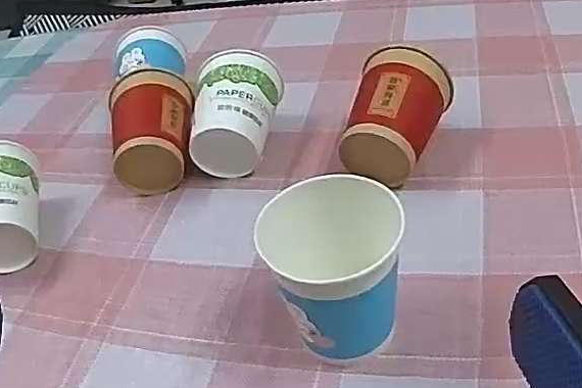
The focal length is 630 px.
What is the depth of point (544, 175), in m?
0.404
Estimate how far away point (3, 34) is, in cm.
222.1
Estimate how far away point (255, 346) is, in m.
0.342
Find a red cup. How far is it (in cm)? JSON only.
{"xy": [396, 114], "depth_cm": 41.2}
